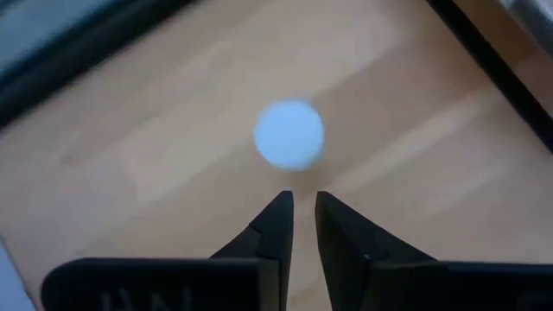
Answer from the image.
Judge whether the surface at (247, 171) lies more than 10 centimeters away from the camera.
yes

Along the viewing direction, how far away is the surface at (448, 128) (cm)?
~15.8 centimeters

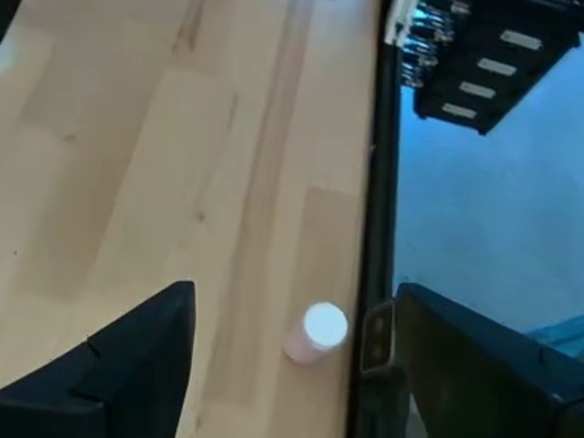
Judge whether the surface at (501, 251) lies more than 200 centimeters away from the camera.
no

Along the viewing direction, how far away is the surface at (543, 210) (cm)?
~155.4 centimeters

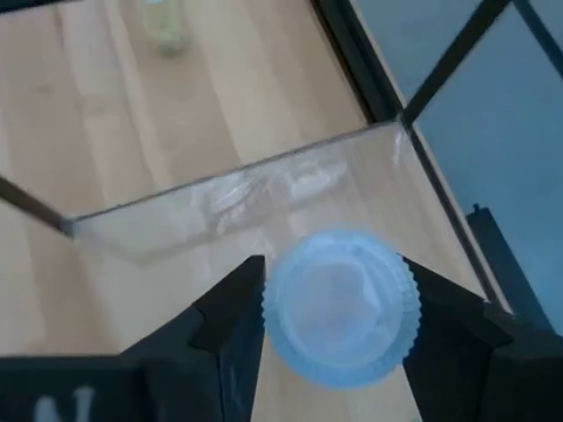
Judge whether the surface at (83, 206) lies more than 10 centimeters away from the camera.
yes

Along the viewing direction, how far away is the surface at (223, 220) (cm)?
~20.6 centimeters

